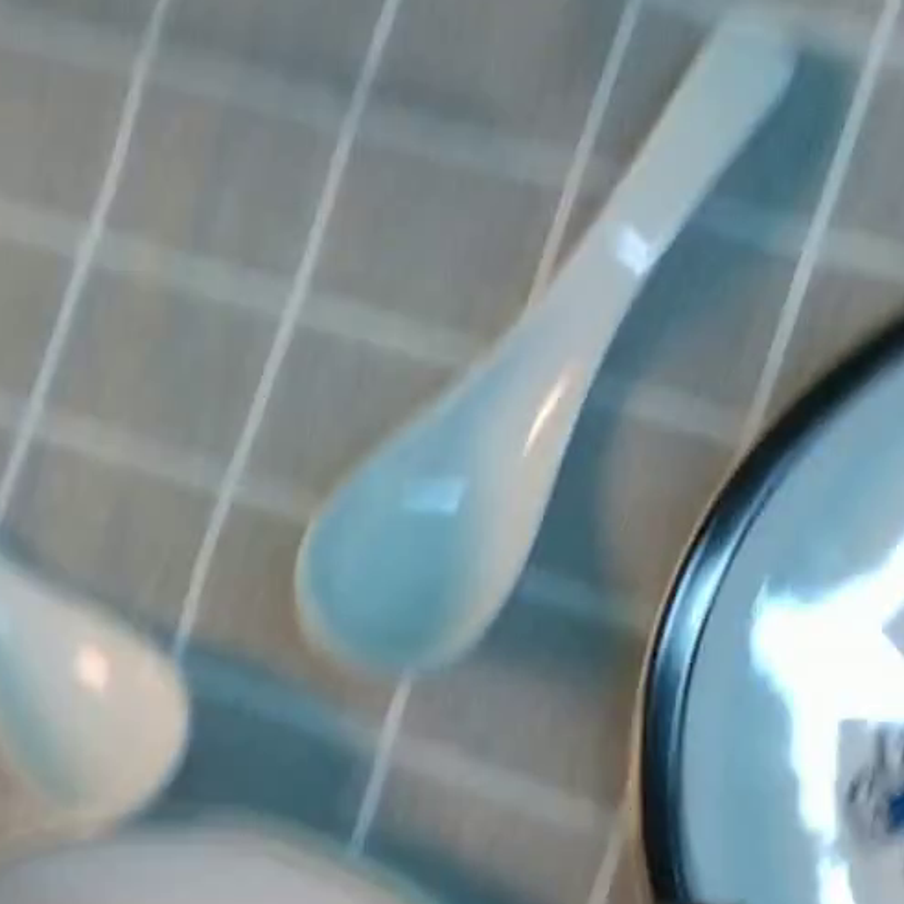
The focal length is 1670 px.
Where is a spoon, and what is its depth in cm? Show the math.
Pixel: (418, 544)
Edges: (333, 657), (772, 108)
Size in the image = sqrt((772 - 333)^2 + (657 - 108)^2) = 703 px
Physical size: about 13.4 cm
Depth = focal length * physical size / size in the image = 1670 * 13.4 / 703 = 31.8 cm
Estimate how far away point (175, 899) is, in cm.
31.6
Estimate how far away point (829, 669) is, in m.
0.300
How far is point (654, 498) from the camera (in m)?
0.316
